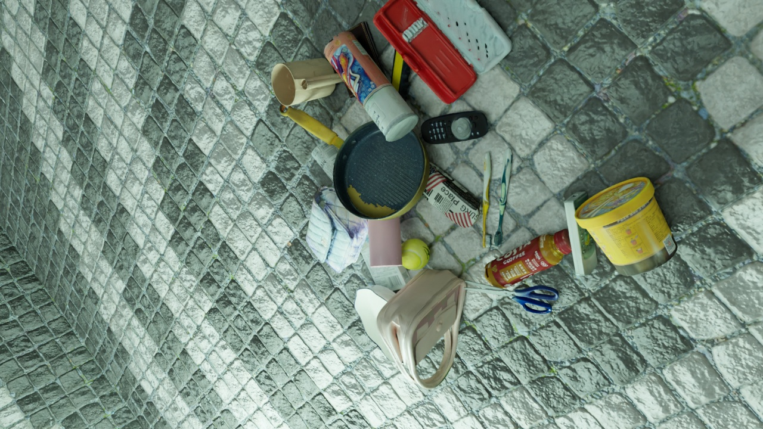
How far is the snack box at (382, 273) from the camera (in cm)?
120.6
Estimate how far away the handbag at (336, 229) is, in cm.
119.2
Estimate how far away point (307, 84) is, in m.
1.05
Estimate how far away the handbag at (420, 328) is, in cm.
110.5
